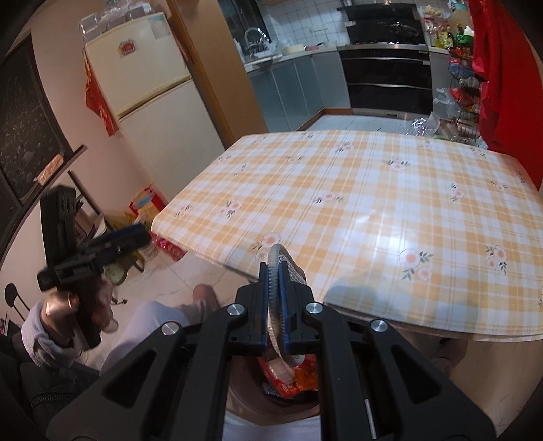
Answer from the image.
I'd like the distance from the camera to the surface at [327, 275]. Answer in metres.
Answer:
~0.326 meters
How much farther than the surface at [432, 303] is the surface at [351, 150] from the camera? Answer in metres.
Answer:
~0.345 meters
Next: the surface at [115, 111] or the surface at [179, 128], which is closer to the camera?
Answer:
the surface at [115, 111]
ok so the surface at [306, 257] and the surface at [148, 180], which one is further away from the camera in this shot
Answer:
the surface at [148, 180]
